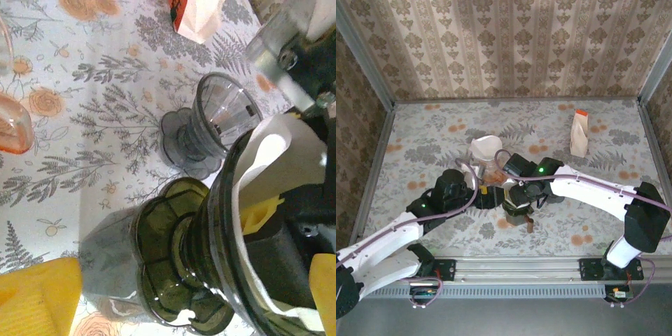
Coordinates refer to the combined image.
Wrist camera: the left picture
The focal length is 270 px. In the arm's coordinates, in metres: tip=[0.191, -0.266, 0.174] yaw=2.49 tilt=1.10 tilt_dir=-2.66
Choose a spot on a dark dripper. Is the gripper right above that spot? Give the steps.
Dark dripper: at (187, 273)
Where the gripper would land: (58, 292)
Offset right in the image ≈ 0.044 m
Offset up in the image ≈ 0.007 m
Image right, in the arm's axes = (cos(yaw), sin(yaw)) = (cos(2.49), sin(2.49)) = (-0.795, 0.606)
Image up, in the arm's axes = (-sin(yaw), cos(yaw)) = (-0.606, -0.795)
Move = offset right · image right + offset up · image up = 0.044 · (-0.795, 0.606) + 0.007 · (-0.606, -0.795) = (-0.039, 0.021) m
Target = tip + move = (0.191, -0.266) + (-0.039, 0.021) = (0.152, -0.245) m
Length of the move = √((-0.039)² + 0.021²) = 0.044 m
Lined up (within 0.02 m)? 0.044 ≥ 0.02, so no
